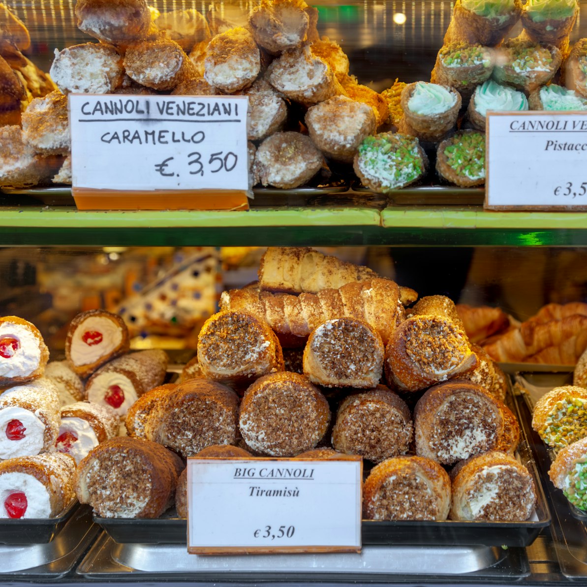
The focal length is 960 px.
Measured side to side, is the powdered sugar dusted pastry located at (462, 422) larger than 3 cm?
Yes.
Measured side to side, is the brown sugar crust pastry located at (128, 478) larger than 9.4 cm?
No.
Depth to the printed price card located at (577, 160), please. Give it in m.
0.550
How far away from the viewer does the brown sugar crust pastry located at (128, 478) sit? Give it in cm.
57.7
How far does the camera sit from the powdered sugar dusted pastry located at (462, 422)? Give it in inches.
23.5
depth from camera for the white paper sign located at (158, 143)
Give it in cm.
56.0
